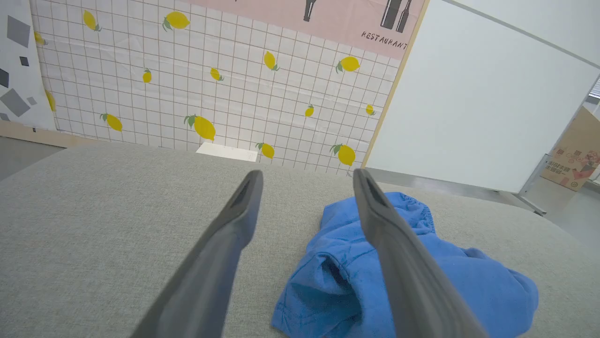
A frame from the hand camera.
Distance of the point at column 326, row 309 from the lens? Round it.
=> 7 inches
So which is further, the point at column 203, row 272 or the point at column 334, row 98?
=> The point at column 334, row 98
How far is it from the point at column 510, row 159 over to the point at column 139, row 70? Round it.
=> 72 inches
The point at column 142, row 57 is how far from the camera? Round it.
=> 30 inches
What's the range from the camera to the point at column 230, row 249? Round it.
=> 3 inches
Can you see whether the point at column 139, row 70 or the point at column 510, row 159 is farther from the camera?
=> The point at column 510, row 159
